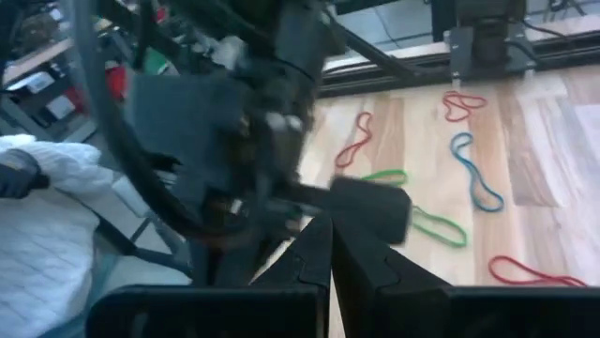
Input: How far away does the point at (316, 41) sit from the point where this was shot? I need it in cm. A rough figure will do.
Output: 19
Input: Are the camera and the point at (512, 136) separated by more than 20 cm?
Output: Yes.
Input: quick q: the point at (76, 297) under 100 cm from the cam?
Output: Yes.
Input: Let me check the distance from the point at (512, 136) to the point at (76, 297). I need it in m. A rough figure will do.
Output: 0.90
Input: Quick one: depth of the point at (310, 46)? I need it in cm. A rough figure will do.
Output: 19
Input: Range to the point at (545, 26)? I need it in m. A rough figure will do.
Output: 0.58
